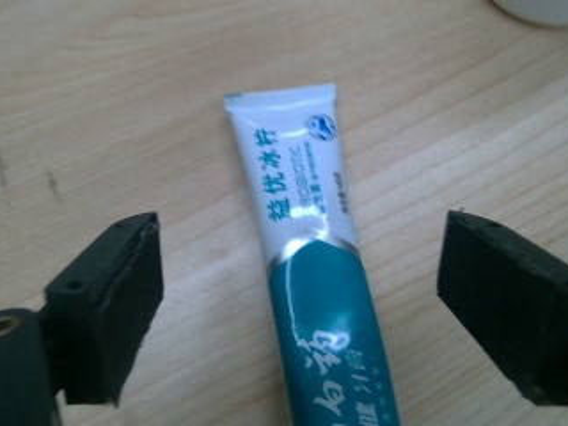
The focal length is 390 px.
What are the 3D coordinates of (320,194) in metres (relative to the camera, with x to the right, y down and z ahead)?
(0.013, -0.007, 0.139)

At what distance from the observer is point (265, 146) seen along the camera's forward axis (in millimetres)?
145

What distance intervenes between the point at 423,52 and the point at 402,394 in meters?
0.139

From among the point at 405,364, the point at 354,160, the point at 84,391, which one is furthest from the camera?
the point at 354,160

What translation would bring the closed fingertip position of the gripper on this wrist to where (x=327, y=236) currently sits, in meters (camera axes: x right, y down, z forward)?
(0.012, 0.002, 0.021)

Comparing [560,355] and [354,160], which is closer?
[560,355]

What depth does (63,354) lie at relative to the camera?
0.064 metres

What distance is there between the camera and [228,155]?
16.0 centimetres

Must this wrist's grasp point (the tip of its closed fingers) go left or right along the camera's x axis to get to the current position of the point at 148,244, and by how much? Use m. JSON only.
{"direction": "left", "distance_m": 0.034}

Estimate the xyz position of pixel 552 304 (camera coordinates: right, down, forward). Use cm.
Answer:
(4.6, 1.6, 6.8)

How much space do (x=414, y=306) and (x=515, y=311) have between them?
69 mm

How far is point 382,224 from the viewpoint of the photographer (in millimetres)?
151

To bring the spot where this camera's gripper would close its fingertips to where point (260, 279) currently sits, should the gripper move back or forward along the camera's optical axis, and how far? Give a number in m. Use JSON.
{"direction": "forward", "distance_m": 0.034}

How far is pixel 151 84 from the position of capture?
6.68 inches

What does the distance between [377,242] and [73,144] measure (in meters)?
0.135

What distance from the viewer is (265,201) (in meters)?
0.137

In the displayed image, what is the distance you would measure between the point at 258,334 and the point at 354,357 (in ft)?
0.124

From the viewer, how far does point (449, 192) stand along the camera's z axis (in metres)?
0.154

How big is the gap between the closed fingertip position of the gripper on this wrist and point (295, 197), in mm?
27

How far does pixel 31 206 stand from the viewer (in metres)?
0.156

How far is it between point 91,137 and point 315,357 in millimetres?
130

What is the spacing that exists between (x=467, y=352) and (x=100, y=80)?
0.188m

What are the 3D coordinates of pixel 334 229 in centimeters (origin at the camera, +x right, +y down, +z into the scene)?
(1.7, 0.6, 13.5)

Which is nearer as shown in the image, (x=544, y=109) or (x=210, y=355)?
(x=210, y=355)

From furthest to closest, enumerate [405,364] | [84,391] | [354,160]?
[354,160] → [405,364] → [84,391]

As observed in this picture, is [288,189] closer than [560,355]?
No

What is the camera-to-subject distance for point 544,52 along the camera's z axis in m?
0.170
